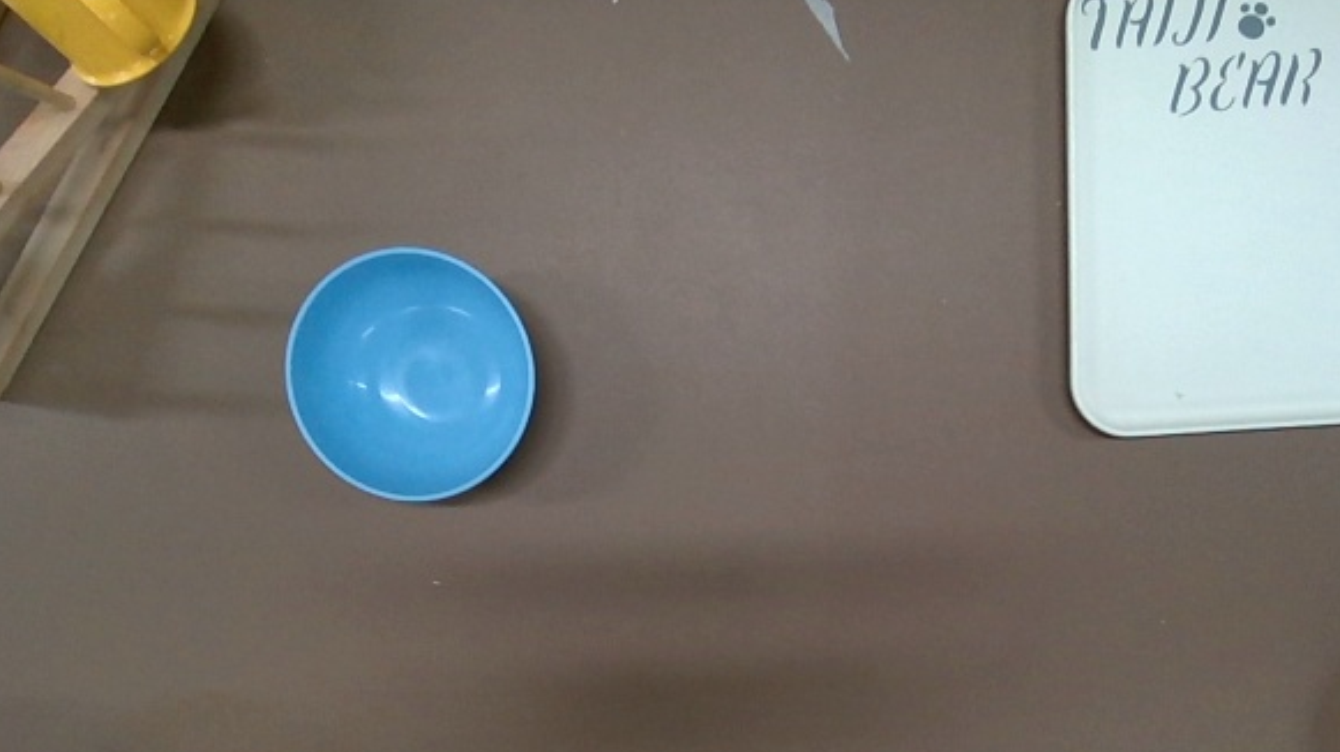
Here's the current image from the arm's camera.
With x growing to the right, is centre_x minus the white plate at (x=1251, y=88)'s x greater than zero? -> no
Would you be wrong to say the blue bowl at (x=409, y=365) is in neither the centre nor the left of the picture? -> yes
